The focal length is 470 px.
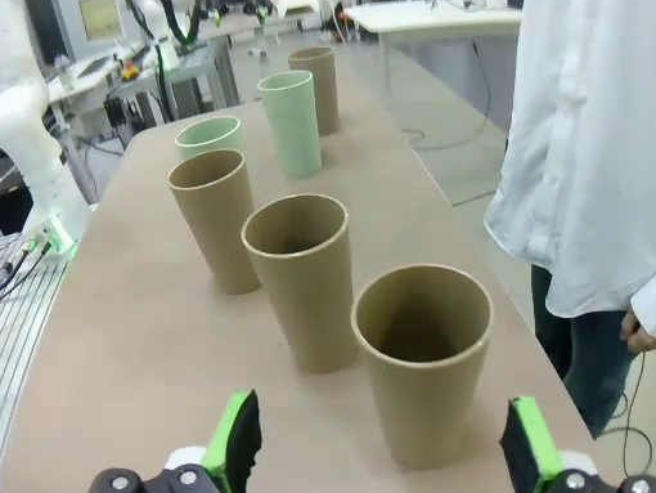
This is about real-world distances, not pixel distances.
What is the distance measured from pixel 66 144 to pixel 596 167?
103.96 inches

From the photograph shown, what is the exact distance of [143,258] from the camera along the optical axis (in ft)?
2.17

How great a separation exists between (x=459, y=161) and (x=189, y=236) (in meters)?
2.09

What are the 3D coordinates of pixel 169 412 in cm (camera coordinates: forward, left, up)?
(43.3, 16.5, -16.9)

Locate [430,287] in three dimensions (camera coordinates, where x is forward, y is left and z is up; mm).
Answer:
(315, -71, -29)

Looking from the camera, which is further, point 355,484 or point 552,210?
point 552,210

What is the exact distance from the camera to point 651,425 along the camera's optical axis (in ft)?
3.59

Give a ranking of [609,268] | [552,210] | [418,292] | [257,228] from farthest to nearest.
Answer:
[552,210] → [609,268] → [257,228] → [418,292]

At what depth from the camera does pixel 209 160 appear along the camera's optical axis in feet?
1.73

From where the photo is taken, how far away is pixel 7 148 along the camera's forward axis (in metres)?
0.79

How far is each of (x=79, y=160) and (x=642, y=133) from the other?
2641 millimetres

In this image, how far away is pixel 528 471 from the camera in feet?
0.31

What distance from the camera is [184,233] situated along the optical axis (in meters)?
0.69

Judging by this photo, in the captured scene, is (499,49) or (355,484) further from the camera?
(499,49)

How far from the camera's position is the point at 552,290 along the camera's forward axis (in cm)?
61.4

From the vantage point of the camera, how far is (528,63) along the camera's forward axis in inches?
22.16

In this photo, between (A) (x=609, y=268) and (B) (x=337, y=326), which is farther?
(A) (x=609, y=268)

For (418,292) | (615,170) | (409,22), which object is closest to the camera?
(418,292)

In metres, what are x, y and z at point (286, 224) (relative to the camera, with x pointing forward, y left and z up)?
(0.418, 0.038, 0.020)

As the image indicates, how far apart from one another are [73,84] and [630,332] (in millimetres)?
2839

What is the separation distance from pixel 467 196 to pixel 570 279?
5.563 feet

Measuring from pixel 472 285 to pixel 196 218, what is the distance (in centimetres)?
31.2

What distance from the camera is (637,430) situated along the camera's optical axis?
1100 mm
